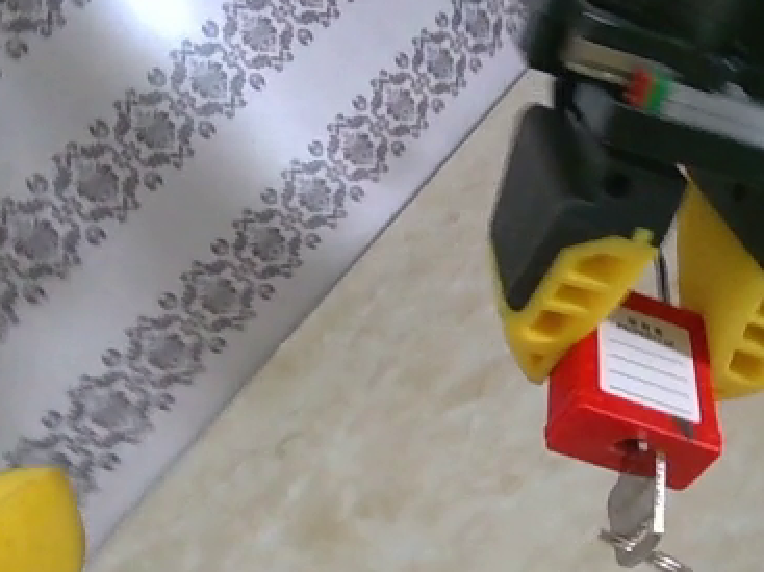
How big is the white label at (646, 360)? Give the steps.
Physical span: about 2.7 cm
Edge pixels: (597, 344), (696, 378)
Span in pixels = sqrt((696 - 597)^2 + (378 - 344)^2) = 105 px
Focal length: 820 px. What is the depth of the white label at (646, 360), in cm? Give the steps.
Depth = focal length * physical span / span in pixels = 820 * 2.7 / 105 = 21.1 cm
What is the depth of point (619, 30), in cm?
15.7
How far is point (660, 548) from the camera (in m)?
0.36
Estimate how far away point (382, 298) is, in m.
0.67
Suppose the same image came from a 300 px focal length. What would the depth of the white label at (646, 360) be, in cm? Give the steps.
Depth = focal length * physical span / span in pixels = 300 * 2.7 / 105 = 7.7 cm
